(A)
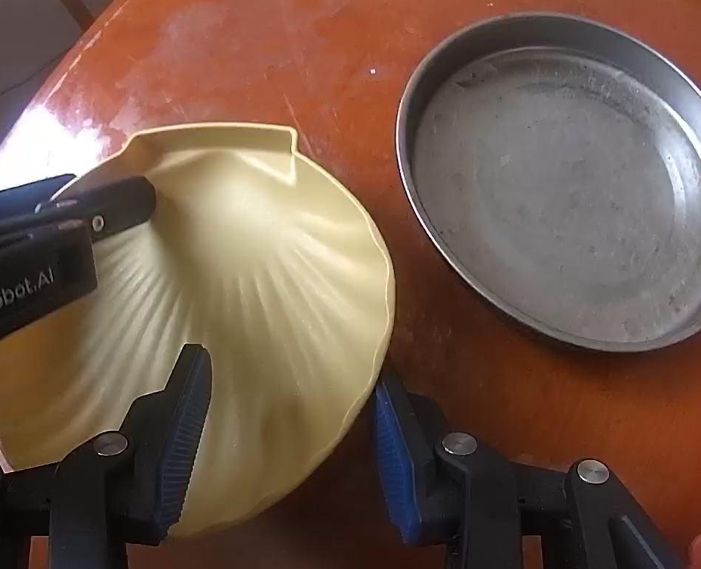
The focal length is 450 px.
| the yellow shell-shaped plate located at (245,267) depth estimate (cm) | 14 |
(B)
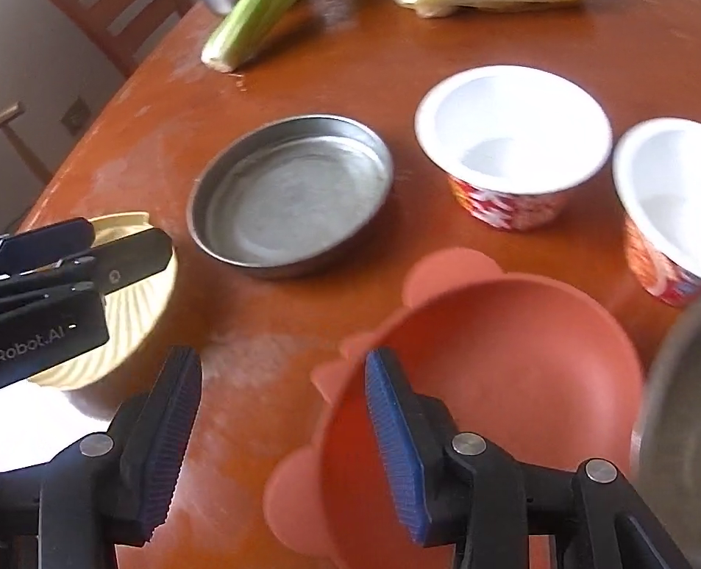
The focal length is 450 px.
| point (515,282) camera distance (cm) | 20 |
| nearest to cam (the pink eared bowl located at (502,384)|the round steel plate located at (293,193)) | pink eared bowl |
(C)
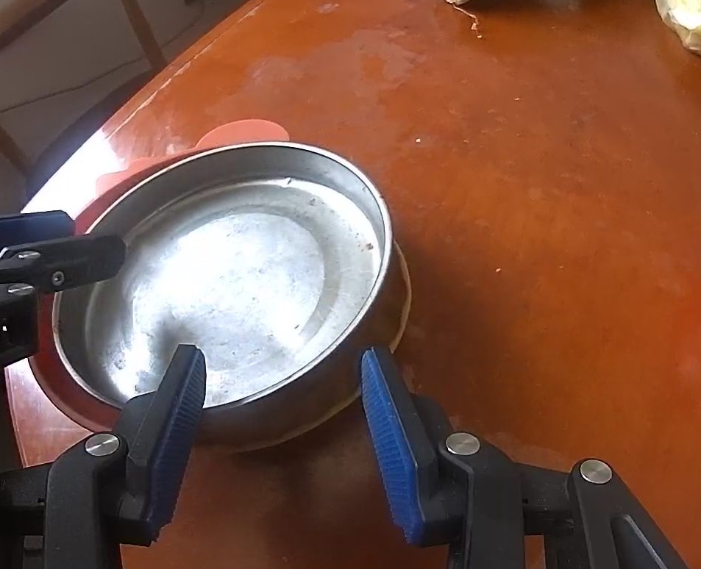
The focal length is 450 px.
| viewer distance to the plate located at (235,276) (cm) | 17 |
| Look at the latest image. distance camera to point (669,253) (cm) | 20 |
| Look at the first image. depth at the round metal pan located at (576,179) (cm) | 15 |
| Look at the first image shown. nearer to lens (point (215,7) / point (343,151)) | point (343,151) |
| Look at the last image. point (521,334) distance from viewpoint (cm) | 19 |
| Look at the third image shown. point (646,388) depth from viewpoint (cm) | 17 |
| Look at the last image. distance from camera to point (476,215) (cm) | 22 |
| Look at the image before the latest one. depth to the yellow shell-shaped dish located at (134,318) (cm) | 27 |
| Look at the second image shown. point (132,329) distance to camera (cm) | 26 |
